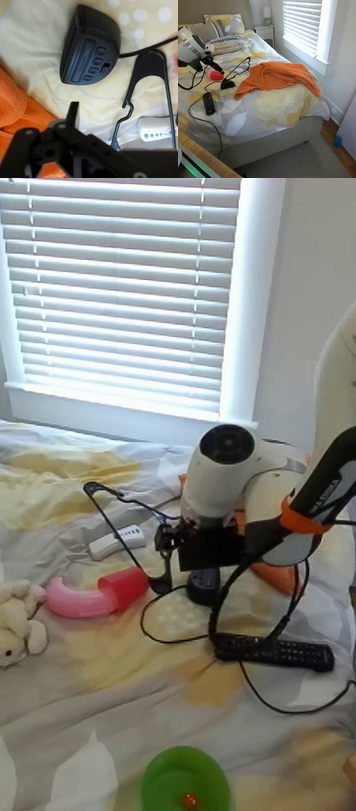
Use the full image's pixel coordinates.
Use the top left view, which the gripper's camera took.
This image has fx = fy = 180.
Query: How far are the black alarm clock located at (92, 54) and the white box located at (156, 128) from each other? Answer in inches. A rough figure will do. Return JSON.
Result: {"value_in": 9}
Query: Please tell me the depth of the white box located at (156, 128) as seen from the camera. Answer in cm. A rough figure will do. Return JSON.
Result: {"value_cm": 36}
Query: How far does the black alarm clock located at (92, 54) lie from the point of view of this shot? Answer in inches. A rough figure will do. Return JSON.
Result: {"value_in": 8}
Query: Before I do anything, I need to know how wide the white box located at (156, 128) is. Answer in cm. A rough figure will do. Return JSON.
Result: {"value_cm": 6}
